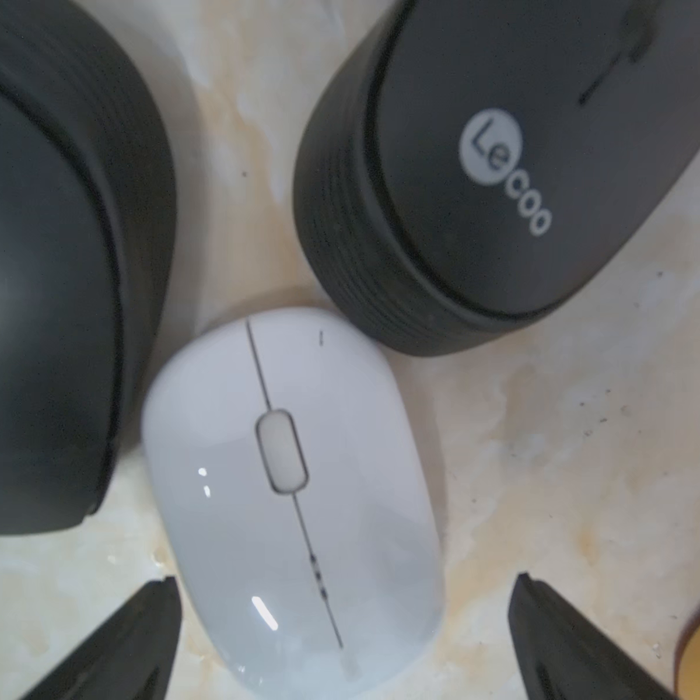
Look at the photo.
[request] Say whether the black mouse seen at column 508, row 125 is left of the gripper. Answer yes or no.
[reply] no
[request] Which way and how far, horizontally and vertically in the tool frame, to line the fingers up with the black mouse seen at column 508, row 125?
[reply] 2.7 cm right and 9.2 cm up
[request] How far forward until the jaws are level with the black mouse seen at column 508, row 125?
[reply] 0.6 cm
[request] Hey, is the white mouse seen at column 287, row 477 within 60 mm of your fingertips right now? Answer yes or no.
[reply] yes
